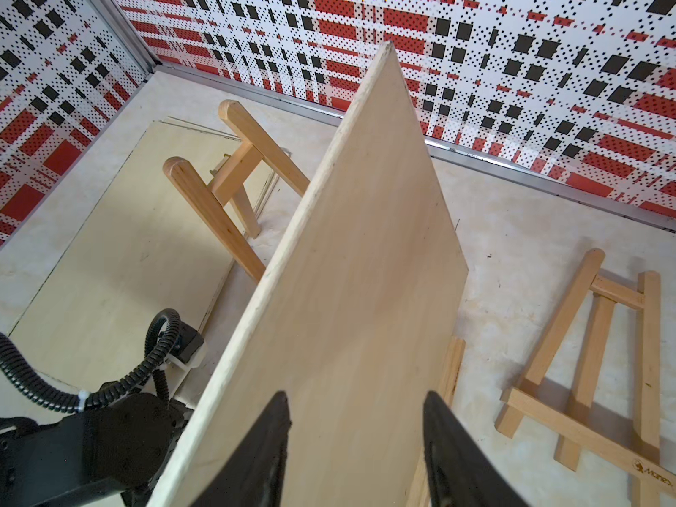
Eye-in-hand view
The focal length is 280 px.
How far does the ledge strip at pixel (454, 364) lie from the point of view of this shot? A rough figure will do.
35 centimetres
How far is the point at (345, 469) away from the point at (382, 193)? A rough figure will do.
18 centimetres
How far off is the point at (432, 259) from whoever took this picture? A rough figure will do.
27 centimetres
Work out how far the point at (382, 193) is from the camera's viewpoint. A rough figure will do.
18 centimetres
